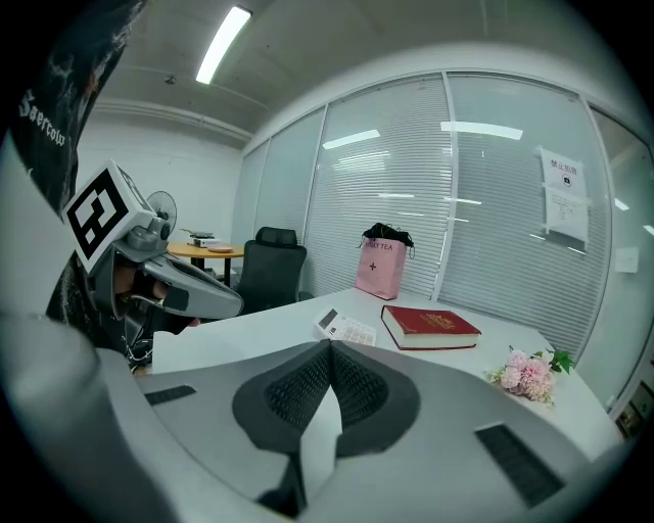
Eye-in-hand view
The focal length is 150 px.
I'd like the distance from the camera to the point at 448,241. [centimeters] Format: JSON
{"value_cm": 70.7}

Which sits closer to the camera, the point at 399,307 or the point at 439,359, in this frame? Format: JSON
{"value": "point at 439,359"}

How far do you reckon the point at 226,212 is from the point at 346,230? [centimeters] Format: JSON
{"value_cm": 269.6}

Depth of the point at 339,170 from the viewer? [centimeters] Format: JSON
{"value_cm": 114.3}

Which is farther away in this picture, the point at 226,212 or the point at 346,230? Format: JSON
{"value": "point at 226,212"}

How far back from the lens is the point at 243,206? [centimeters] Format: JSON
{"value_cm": 231.9}

